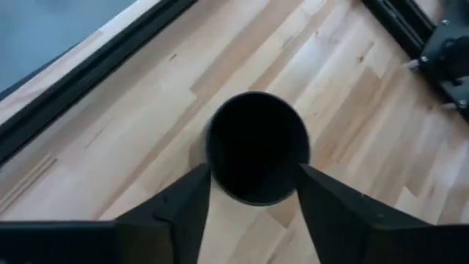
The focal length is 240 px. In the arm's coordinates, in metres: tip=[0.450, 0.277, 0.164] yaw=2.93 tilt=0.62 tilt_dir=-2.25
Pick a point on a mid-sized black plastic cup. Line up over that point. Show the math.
Mid-sized black plastic cup: pixel (254, 135)
Where the gripper would land: (199, 179)
Offset right in the picture ≈ 0.042 m
Offset up in the picture ≈ 0.042 m
Picture right, in the arm's axes = (cos(yaw), sin(yaw)) = (cos(2.93), sin(2.93)) = (-0.978, 0.210)
Picture up, in the arm's axes = (-sin(yaw), cos(yaw)) = (-0.210, -0.978)
Move = offset right * picture right + offset up * picture up = 0.042 * (-0.978, 0.210) + 0.042 * (-0.210, -0.978) = (-0.050, -0.032) m
Goal = tip + move = (0.450, 0.277) + (-0.050, -0.032) = (0.400, 0.245) m
Distance to move = sqrt((-0.050)^2 + (-0.032)^2) = 0.059 m
Lined up before the move (within 0.02 m)? 0.059 >= 0.02, so no
